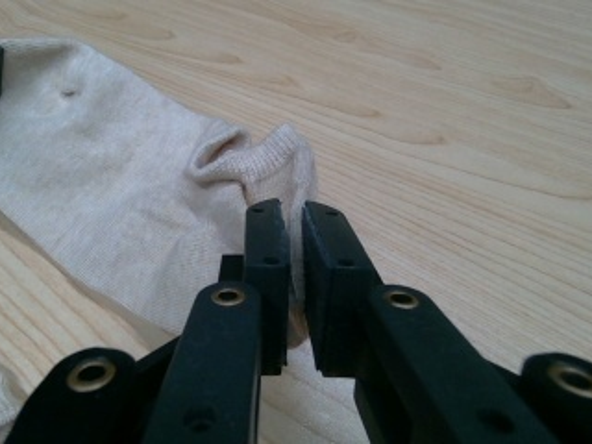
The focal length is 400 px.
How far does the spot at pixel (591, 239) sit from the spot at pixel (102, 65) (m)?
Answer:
0.204
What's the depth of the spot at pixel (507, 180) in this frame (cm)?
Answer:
18.1
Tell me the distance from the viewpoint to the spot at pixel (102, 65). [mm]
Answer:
157
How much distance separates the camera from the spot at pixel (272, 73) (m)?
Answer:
0.217
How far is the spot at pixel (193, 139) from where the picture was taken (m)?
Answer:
0.156
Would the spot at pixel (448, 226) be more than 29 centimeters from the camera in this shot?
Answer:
no
